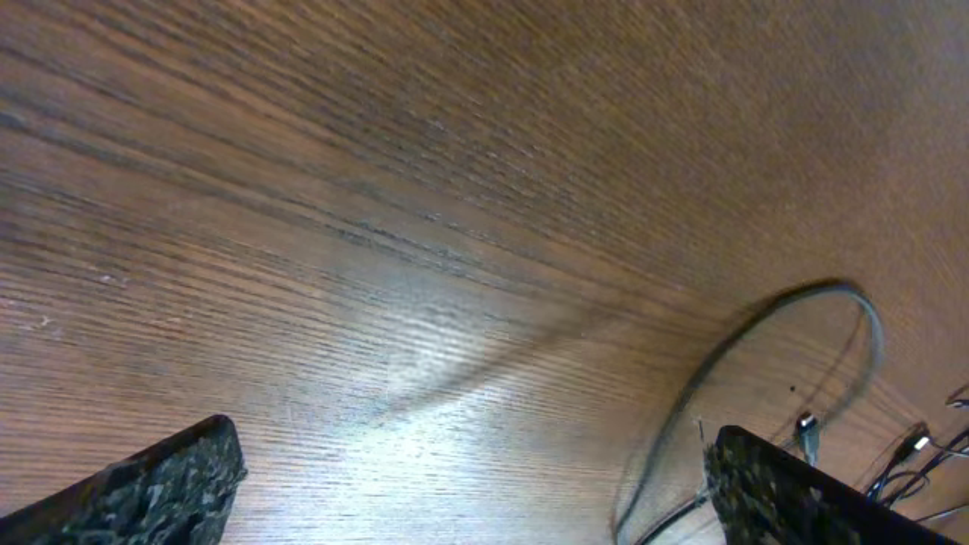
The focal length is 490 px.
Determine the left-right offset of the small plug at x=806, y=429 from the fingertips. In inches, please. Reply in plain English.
The side-to-side move that centers the gripper on the small plug at x=806, y=429 is 8.0 in to the right.

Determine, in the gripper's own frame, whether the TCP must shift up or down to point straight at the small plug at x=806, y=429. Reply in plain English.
For pointing at the small plug at x=806, y=429, the required vertical shift in gripper coordinates is down.

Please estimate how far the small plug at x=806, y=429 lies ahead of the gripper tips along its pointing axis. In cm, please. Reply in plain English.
Ignoring sideways offset, the small plug at x=806, y=429 is ahead of the fingertips along the gripper's pointing direction by 16.3 cm.

